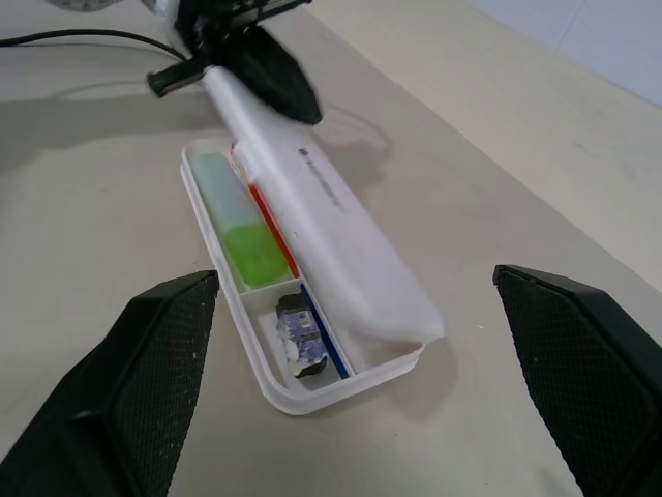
How far is the red marker at (x=269, y=218) from where the picture was taken?
(A) 2.6 inches
(B) 4.9 inches
(C) 9.4 inches
(D) 1.3 inches
(C)
distance from the red marker at (x=269, y=218) to the spot at pixel (x=178, y=40)?
(A) 8.5 inches
(B) 6.0 inches
(C) 12.1 inches
(D) 4.2 inches
(D)
I'd like the distance from the camera to the spot at pixel (x=362, y=74).
(A) 8.2 inches
(B) 36.1 inches
(C) 17.2 inches
(C)
I want to know how far the spot at pixel (x=418, y=198) is from the camera.
(A) 12.0 inches
(B) 4.9 inches
(C) 7.7 inches
(A)
Please tell me whether the spot at pixel (x=185, y=179) or the spot at pixel (x=178, y=40) is farther from the camera.
(A) the spot at pixel (x=185, y=179)
(B) the spot at pixel (x=178, y=40)
(A)
depth of the spot at pixel (x=194, y=200)
(A) 10.1 inches
(B) 6.3 inches
(C) 2.4 inches
(D) 3.9 inches
(A)
Would the spot at pixel (x=200, y=312) be more than 2.7 inches from the camera in this shot?
(A) Yes
(B) No
(A)
Work out how far the spot at pixel (x=51, y=218) is from the camera's viewpoint.
(A) 9.4 inches
(B) 20.3 inches
(A)
